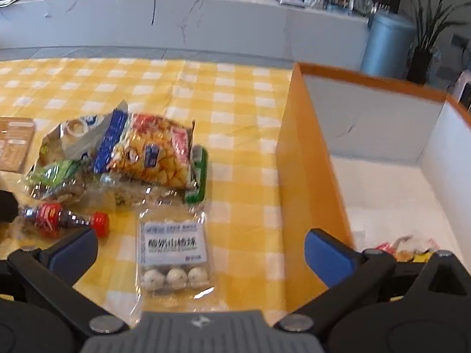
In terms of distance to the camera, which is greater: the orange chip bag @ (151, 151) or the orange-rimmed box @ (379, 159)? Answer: the orange-rimmed box
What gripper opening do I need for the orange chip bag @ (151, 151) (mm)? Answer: 68 millimetres
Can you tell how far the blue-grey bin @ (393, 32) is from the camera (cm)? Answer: 132.4 centimetres
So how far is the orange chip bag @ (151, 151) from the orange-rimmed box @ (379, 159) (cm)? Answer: 29.1 centimetres
